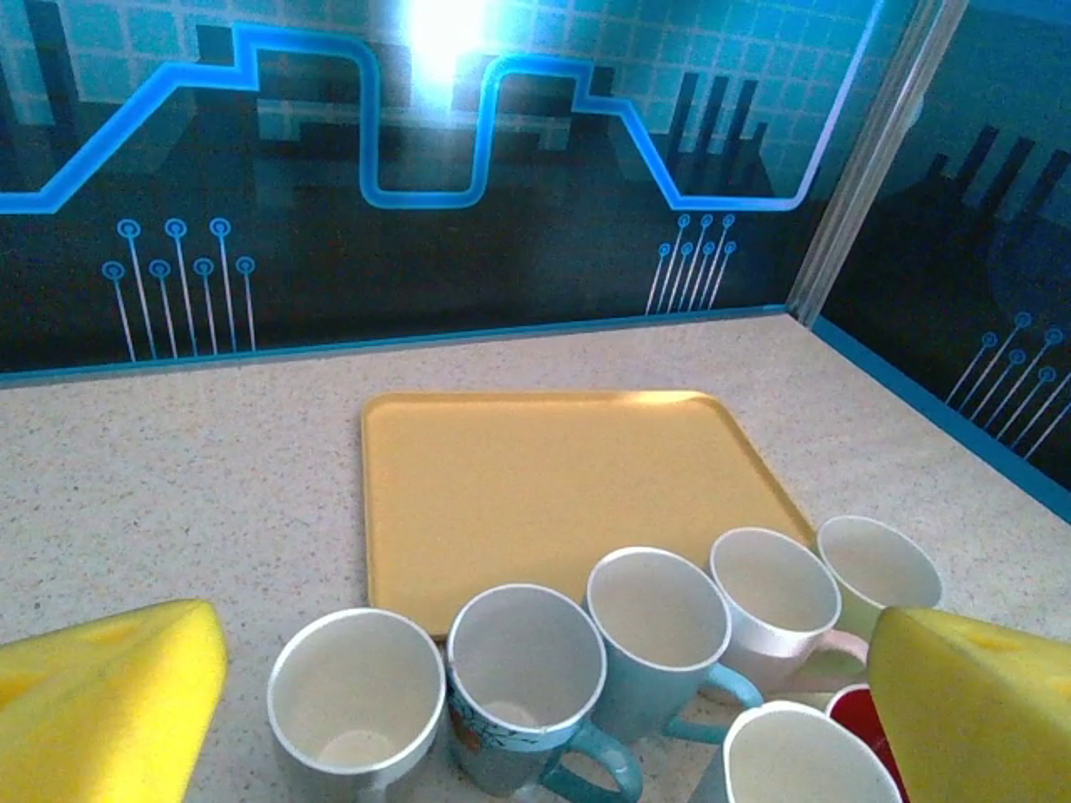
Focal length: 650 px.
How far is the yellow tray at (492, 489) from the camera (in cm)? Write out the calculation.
True size ≈ 38.1 cm
Opposite edges: (365, 517), (791, 500)
Size in the image = √((791 − 365)² + (517 − 500)²) = 426 px
Distance = focal length × true size ÷ size in the image = 650 × 38.1 ÷ 426 = 58.1 cm
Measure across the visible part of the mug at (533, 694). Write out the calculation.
True size ≈ 7.3 cm
Opposite edges: (448, 697), (601, 692)
Size in the image = √((601 − 448)² + (697 − 692)²) = 153 px
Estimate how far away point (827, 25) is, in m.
0.743
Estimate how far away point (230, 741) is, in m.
0.364
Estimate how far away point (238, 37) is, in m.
0.518
